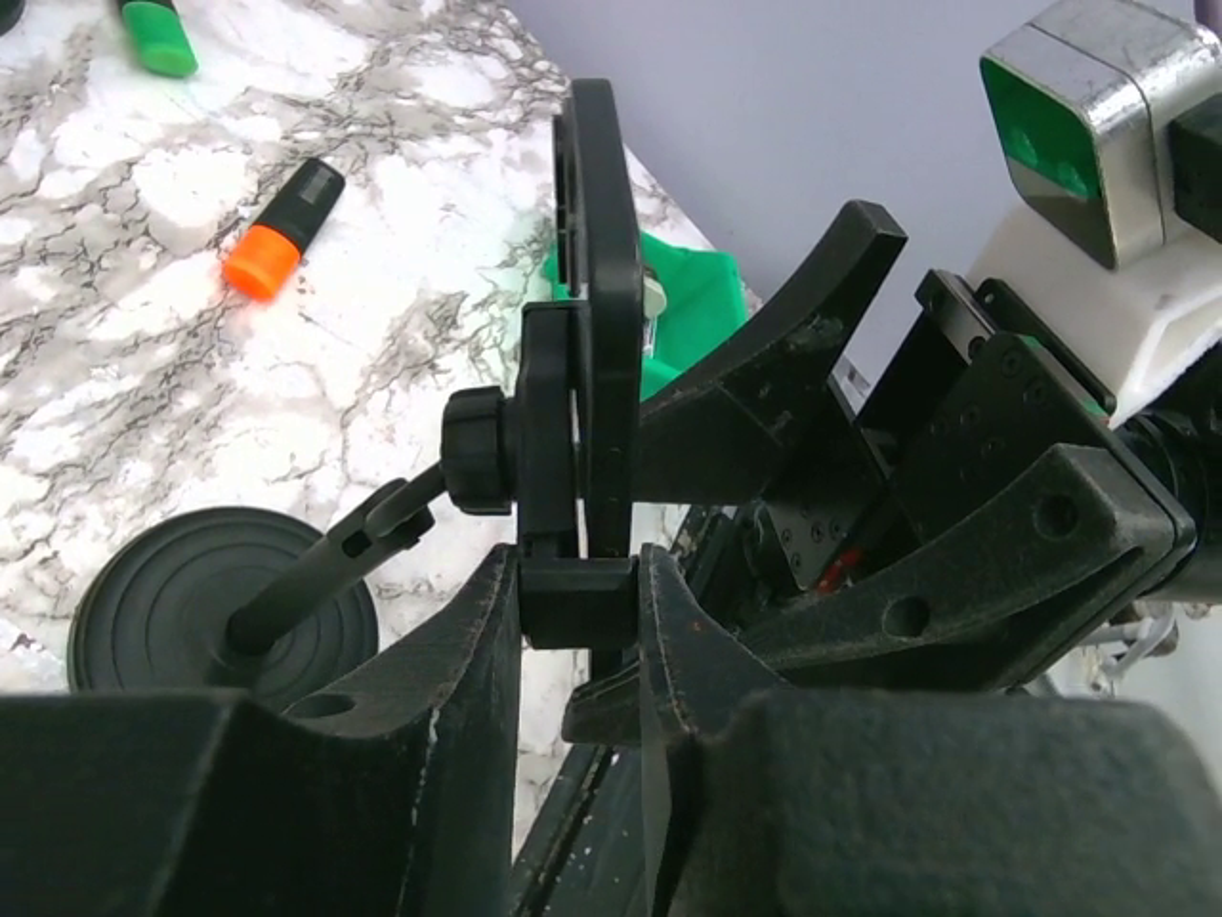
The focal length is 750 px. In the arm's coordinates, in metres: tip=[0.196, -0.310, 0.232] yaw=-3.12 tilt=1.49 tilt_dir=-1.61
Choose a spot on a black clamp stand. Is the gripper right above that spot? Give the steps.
Black clamp stand: pixel (205, 577)
Spot straight below the gripper: (258, 761)
Offset right in the image ≈ -0.041 m
Offset up in the image ≈ 0.059 m
Image right, in the arm's axes = (cos(yaw), sin(yaw)) = (cos(-3.12), sin(-3.12)) = (-1.000, -0.022)
Image up, in the arm's axes = (-sin(yaw), cos(yaw)) = (0.022, -1.000)
Move = offset right · image right + offset up · image up = -0.041 · (-1.000, -0.022) + 0.059 · (0.022, -1.000) = (0.042, -0.058) m
New position = tip + move = (0.196, -0.310) + (0.042, -0.058) = (0.238, -0.368) m
Distance to move = √(0.042² + (-0.058)²) = 0.072 m
Lined up (within 0.02 m)? 0.072 ≥ 0.02, so no
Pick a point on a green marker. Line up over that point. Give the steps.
Green marker: pixel (172, 48)
Spot straight below the gripper: (258, 761)
Offset right in the image ≈ -0.138 m
Offset up in the image ≈ 0.327 m
Image right, in the arm's axes = (cos(yaw), sin(yaw)) = (cos(-3.12), sin(-3.12)) = (-1.000, -0.022)
Image up, in the arm's axes = (-sin(yaw), cos(yaw)) = (0.022, -1.000)
Move = offset right · image right + offset up · image up = -0.138 · (-1.000, -0.022) + 0.327 · (0.022, -1.000) = (0.145, -0.324) m
New position = tip + move = (0.196, -0.310) + (0.145, -0.324) = (0.341, -0.634) m
Distance to move = √(0.145² + (-0.324)²) = 0.355 m
Lined up to begin with (within 0.02 m)? 0.355 ≥ 0.02, so no
